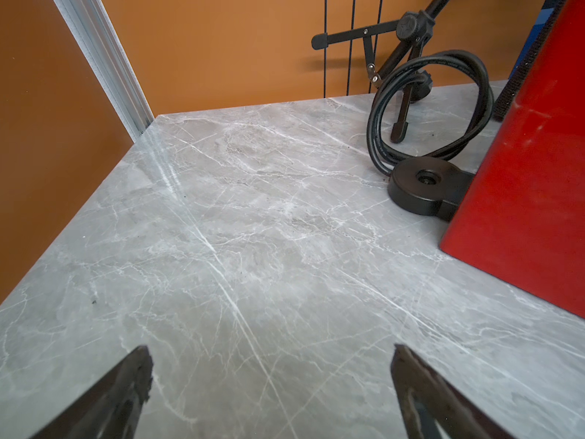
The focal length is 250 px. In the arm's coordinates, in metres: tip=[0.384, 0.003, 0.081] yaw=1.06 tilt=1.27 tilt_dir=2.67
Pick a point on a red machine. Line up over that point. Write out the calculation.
Red machine: pixel (560, 192)
Going straight down, the gripper lands at: (287, 403)
Gap right in the image ≈ 0.149 m
Gap up in the image ≈ 0.065 m
Image right, in the arm's axes = (cos(yaw), sin(yaw)) = (cos(1.06), sin(1.06)) = (0.489, 0.872)
Image up, in the arm's axes = (-sin(yaw), cos(yaw)) = (-0.872, 0.489)
Move = gap right × image right + gap up × image up = 0.149 × (0.489, 0.872) + 0.065 × (-0.872, 0.489) = (0.016, 0.162) m
Goal = tip + move = (0.384, 0.003) + (0.016, 0.162) = (0.400, 0.165) m
Distance to move = √(0.016² + 0.162²) = 0.163 m
Lined up before moving (within 0.02 m)? 0.163 ≥ 0.02, so no
